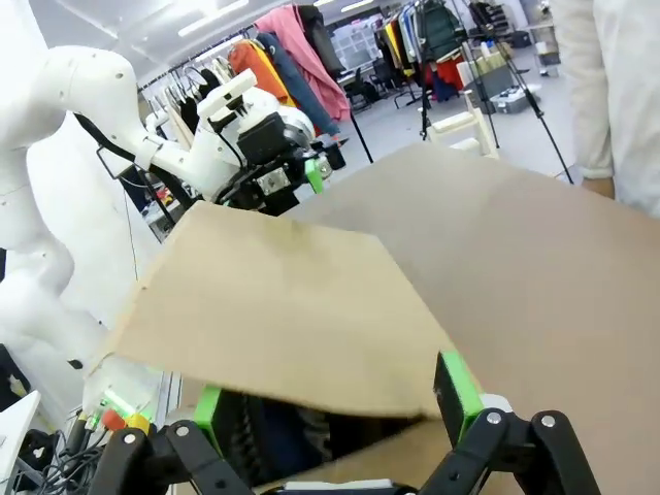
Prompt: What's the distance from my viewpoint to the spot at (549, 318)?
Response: Roughly 290 millimeters from the viewpoint.

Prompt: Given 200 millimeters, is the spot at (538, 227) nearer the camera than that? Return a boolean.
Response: false

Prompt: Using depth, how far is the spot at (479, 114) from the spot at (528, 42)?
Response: Roughly 3614 millimeters in a straight line.

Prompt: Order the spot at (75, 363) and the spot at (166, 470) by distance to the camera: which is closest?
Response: Closer: the spot at (166, 470)

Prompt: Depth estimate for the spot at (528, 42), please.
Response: Close to 4386 millimeters.

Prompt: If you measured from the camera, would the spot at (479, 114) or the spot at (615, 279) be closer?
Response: Closer: the spot at (615, 279)

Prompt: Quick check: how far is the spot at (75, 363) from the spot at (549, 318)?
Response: Straight line: 785 millimeters.

